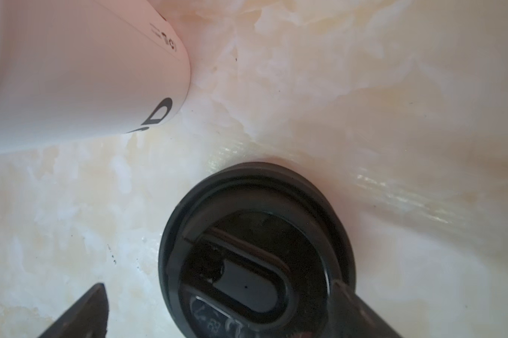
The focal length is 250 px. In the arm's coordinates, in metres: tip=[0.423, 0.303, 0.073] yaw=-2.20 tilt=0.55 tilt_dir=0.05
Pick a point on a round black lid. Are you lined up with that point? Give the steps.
Round black lid: at (254, 252)
Going straight down, the gripper lands at: (224, 279)
Error right in the picture ~ 0.012 m
Error up in the picture ~ 0.011 m
Picture right, in the arm's axes = (cos(yaw), sin(yaw)) = (cos(-2.20), sin(-2.20)) = (-0.589, -0.808)
Picture up, in the arm's axes = (-sin(yaw), cos(yaw)) = (0.808, -0.589)
Move = error right * picture right + error up * picture up = 0.012 * (-0.589, -0.808) + 0.011 * (0.808, -0.589) = (0.002, -0.016) m
Goal = tip + move = (0.423, 0.303) + (0.002, -0.016) = (0.425, 0.287) m
Distance to move = sqrt(0.002**2 + (-0.016)**2) = 0.016 m
Lined up (within 0.02 m)? 0.016 < 0.02, so yes
